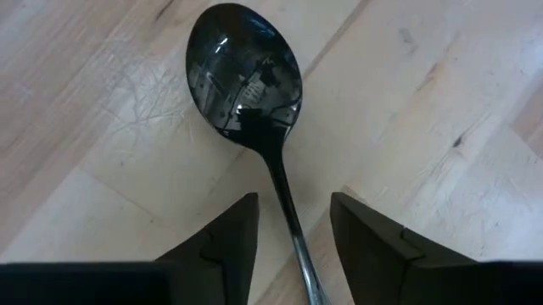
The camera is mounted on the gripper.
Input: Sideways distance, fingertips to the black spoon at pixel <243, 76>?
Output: left 2.0cm
